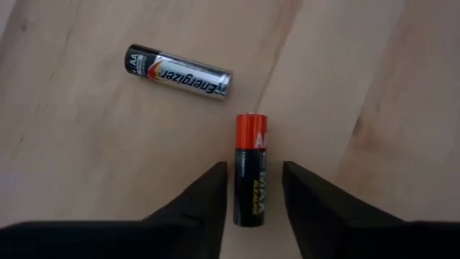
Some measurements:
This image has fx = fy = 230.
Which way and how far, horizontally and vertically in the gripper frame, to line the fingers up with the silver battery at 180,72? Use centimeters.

left 3.3 cm and up 4.5 cm

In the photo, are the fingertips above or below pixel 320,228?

above

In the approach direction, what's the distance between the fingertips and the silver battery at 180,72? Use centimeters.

1.1 cm

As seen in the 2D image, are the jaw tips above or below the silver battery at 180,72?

below

